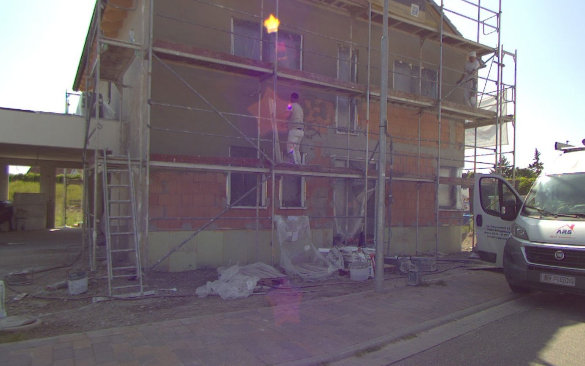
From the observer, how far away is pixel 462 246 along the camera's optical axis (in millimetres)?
13610

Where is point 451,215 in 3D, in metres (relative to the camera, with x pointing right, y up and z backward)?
(5.13, -1.02, -13.44)

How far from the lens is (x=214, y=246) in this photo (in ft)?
30.4

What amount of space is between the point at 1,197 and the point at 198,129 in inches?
380

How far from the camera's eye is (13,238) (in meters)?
10.6

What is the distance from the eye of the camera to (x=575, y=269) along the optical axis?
5.68 m

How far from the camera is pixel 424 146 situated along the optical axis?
1280 cm

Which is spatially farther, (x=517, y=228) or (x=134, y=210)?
(x=134, y=210)

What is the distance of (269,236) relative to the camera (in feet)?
32.7

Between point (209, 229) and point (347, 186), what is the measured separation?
4.05 meters

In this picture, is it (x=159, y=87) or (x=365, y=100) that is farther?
(x=365, y=100)

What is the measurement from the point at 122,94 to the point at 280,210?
5047mm

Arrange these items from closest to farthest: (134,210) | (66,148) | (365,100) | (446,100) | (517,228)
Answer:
1. (517,228)
2. (134,210)
3. (365,100)
4. (446,100)
5. (66,148)

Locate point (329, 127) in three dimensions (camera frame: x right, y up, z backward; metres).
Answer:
(0.98, 1.40, -10.93)

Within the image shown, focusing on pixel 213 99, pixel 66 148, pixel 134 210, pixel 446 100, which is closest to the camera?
pixel 134 210

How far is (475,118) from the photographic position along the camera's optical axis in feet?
44.2

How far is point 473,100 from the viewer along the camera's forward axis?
1240 centimetres

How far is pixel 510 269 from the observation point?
20.4 feet

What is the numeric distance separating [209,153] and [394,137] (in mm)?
6109

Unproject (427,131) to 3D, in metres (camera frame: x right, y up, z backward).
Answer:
(4.18, 1.53, -12.88)

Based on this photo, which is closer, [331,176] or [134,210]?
[134,210]

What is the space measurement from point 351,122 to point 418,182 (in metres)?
2.69

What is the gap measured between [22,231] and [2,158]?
4.43 m
